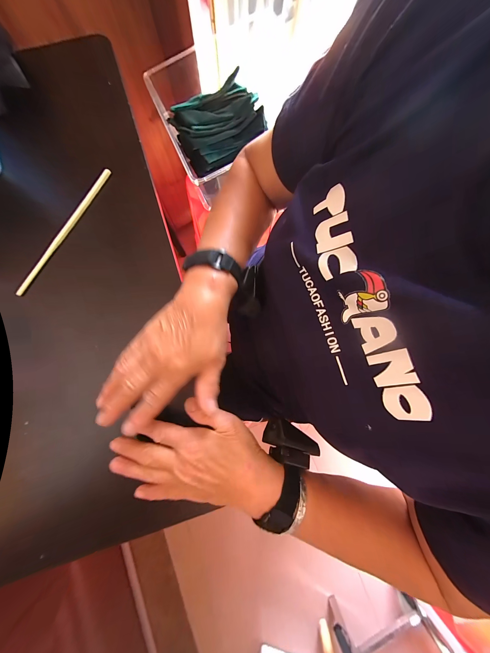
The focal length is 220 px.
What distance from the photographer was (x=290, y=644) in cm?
87.5

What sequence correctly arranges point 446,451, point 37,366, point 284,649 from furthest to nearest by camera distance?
point 284,649 > point 37,366 > point 446,451

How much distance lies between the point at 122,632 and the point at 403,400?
1.476 m

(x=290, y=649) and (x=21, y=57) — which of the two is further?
(x=290, y=649)

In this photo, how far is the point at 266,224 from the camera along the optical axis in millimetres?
301

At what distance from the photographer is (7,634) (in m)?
0.495

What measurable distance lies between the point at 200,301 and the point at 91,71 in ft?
1.527

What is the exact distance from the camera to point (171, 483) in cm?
23.0

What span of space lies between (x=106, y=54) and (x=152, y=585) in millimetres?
1750

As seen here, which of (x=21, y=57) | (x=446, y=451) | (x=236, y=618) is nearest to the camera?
(x=446, y=451)

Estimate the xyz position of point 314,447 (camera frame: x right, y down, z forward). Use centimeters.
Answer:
(8.3, 14.6, 25.9)

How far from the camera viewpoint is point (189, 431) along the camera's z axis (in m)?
0.235

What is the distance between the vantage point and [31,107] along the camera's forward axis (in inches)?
14.48

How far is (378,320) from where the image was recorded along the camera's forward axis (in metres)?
0.150

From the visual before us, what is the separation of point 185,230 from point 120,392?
1.011 m

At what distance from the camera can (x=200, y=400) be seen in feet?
0.729

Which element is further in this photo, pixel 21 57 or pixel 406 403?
pixel 21 57

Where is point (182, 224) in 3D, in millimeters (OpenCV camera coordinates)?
(-301, -492, 1032)

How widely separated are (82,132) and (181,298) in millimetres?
385

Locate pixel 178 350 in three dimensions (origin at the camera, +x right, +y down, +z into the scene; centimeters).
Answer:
(-6.6, 2.4, 21.3)

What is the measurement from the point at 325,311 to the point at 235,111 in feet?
1.828

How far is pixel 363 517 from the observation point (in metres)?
0.227

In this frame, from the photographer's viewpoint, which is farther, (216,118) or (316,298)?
(216,118)
